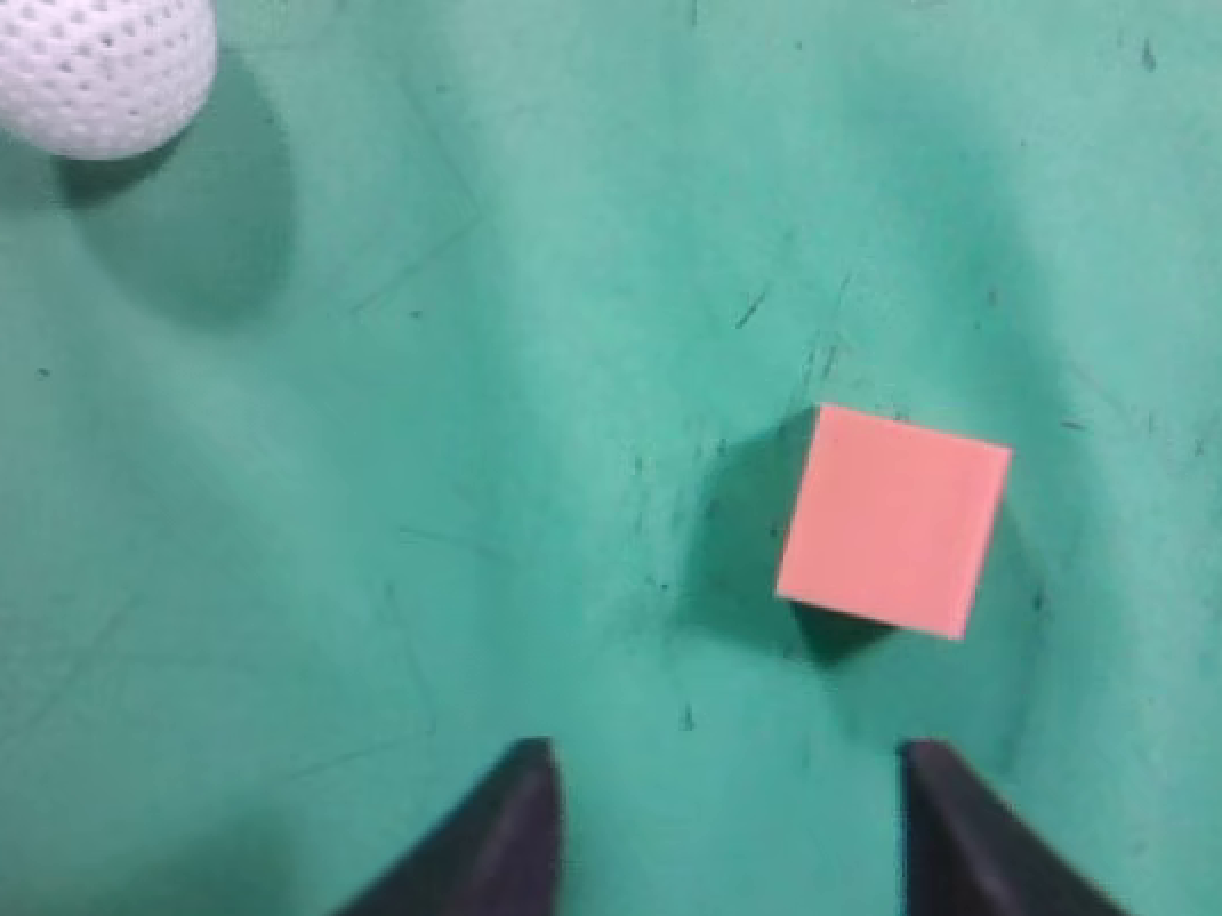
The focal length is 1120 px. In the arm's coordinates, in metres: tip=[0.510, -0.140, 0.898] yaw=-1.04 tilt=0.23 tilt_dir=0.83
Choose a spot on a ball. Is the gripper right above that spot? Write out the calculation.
Ball: at (101, 69)
Going straight down, the gripper lands at: (744, 556)
Error right in the picture ~ -0.096 m
Error up in the picture ~ 0.078 m
Picture right, in the arm's axes = (cos(yaw), sin(yaw)) = (cos(-1.04), sin(-1.04)) = (0.506, -0.862)
Picture up, in the arm's axes = (-sin(yaw), cos(yaw)) = (0.862, 0.506)
Move = error right * picture right + error up * picture up = -0.096 * (0.506, -0.862) + 0.078 * (0.862, 0.506) = (0.019, 0.122) m
New position = tip + move = (0.510, -0.140) + (0.019, 0.122) = (0.529, -0.018) m
Length of the move = sqrt(0.019**2 + 0.122**2) = 0.123 m
Lined up (within 0.02 m)? 0.123 >= 0.02, so no
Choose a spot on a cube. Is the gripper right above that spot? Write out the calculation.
Cube: at (894, 517)
Going straight down, the gripper lands at: (744, 556)
Error right in the picture ~ 0.023 m
Error up in the picture ~ 0.013 m
Picture right, in the arm's axes = (cos(yaw), sin(yaw)) = (cos(-1.04), sin(-1.04)) = (0.506, -0.862)
Picture up, in the arm's axes = (-sin(yaw), cos(yaw)) = (0.862, 0.506)
Move = error right * picture right + error up * picture up = 0.023 * (0.506, -0.862) + 0.013 * (0.862, 0.506) = (0.023, -0.013) m
New position = tip + move = (0.510, -0.140) + (0.023, -0.013) = (0.533, -0.153) m
Length of the move = sqrt(0.023**2 + (-0.013)**2) = 0.026 m
Lined up (within 0.02 m)? 0.026 >= 0.02, so no
